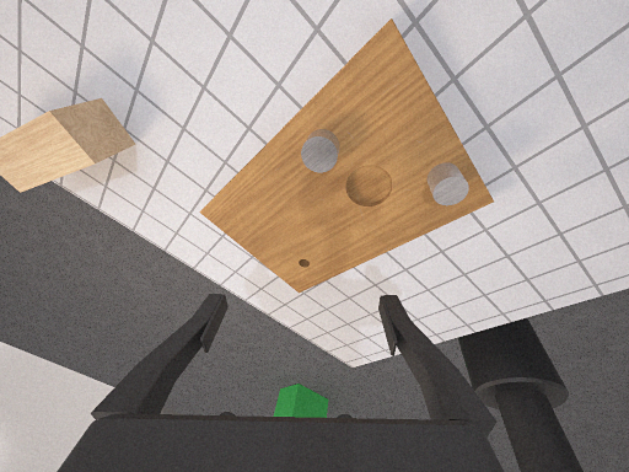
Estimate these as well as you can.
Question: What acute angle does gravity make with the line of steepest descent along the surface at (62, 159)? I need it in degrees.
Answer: 90

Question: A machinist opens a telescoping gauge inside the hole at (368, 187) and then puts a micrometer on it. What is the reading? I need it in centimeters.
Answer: 3.0

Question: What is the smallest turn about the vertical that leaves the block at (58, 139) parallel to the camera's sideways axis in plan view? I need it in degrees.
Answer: 19

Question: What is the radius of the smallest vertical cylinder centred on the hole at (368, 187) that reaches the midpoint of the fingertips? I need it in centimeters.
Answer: 4.8

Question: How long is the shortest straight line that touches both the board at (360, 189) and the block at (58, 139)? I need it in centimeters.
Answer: 6.4

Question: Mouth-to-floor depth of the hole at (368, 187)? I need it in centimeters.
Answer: 0.5

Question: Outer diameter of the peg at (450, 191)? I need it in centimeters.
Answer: 1.8

